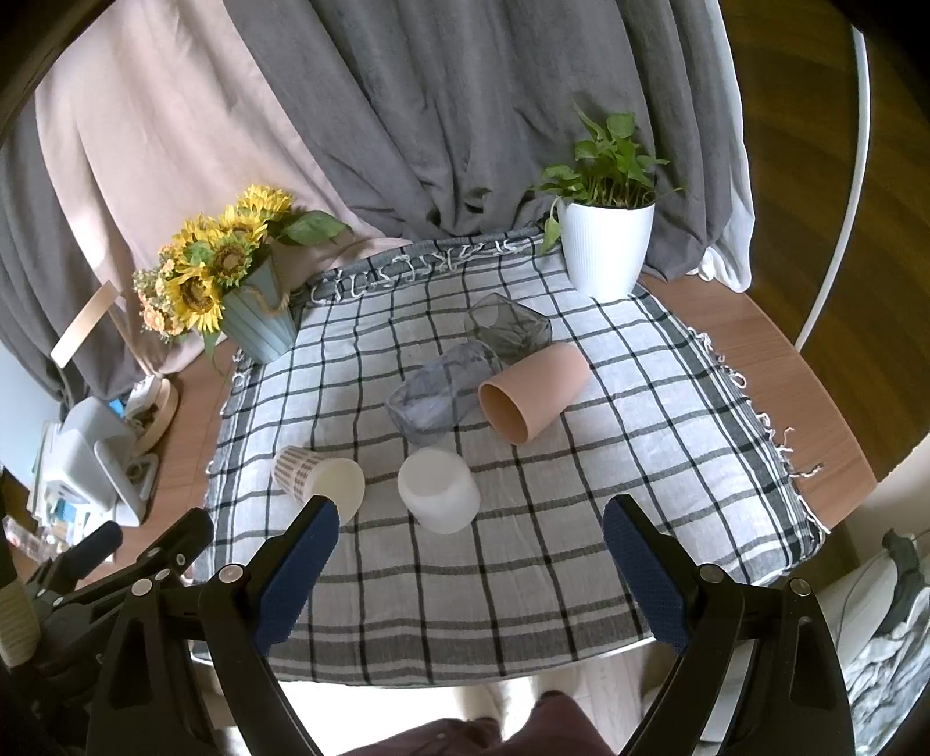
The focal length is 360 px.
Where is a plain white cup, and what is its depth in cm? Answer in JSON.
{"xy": [437, 487], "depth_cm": 28.5}
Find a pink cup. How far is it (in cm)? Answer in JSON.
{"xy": [524, 397], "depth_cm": 32.2}
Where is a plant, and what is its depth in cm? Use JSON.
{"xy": [611, 174], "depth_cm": 37.7}
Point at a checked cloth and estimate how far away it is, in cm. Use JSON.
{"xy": [524, 591], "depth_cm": 27.4}
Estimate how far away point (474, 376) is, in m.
0.367
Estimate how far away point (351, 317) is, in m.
0.569
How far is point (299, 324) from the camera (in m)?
0.586
